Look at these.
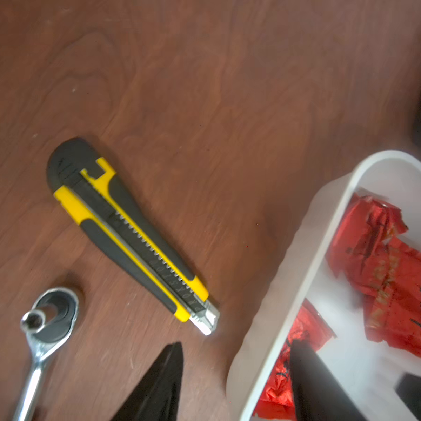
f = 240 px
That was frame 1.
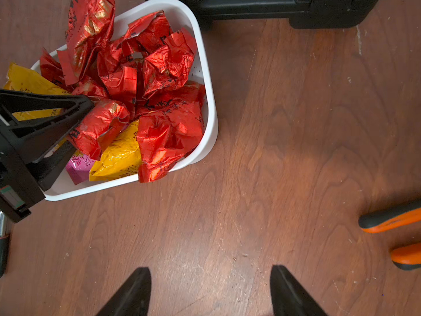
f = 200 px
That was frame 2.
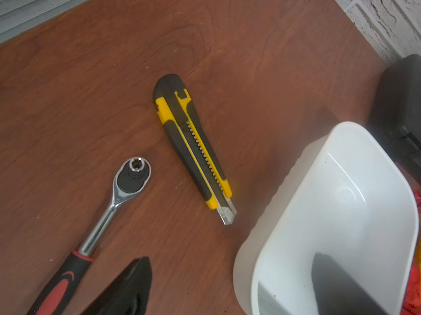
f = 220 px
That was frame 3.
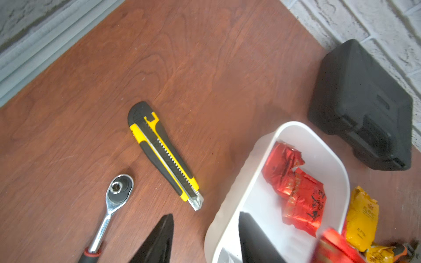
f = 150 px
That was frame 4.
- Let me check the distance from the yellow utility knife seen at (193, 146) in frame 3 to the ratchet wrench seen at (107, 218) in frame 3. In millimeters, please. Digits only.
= 98
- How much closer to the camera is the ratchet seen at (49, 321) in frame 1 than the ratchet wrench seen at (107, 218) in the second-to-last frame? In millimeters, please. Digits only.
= 45
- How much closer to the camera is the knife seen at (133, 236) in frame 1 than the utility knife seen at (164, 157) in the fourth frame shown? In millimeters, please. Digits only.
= 35
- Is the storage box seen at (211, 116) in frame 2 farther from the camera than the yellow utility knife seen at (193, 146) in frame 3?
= No
